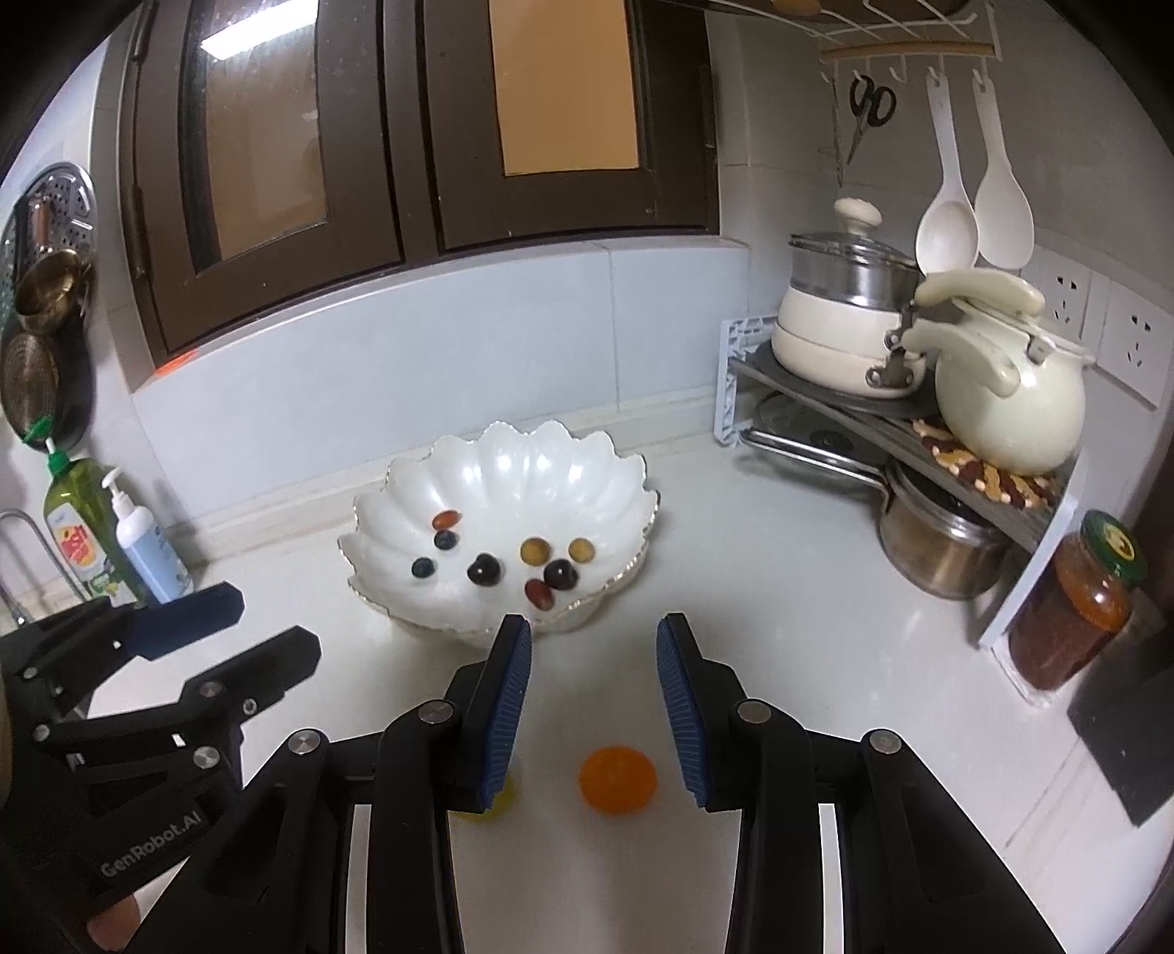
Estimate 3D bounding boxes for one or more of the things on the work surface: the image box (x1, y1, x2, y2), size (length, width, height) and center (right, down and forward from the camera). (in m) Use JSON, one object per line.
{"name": "orange fruit", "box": [578, 746, 657, 815], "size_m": [0.043, 0.035, 0.035], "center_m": [0.017, 0.182, 0.223]}

